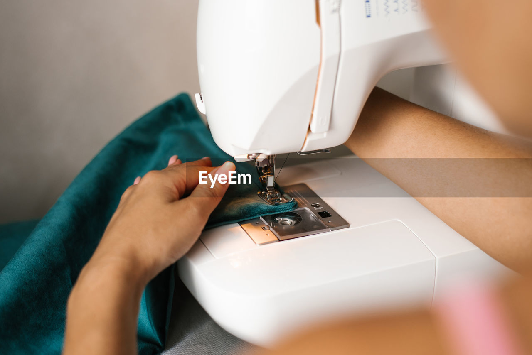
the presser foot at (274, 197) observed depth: 48.2 centimetres
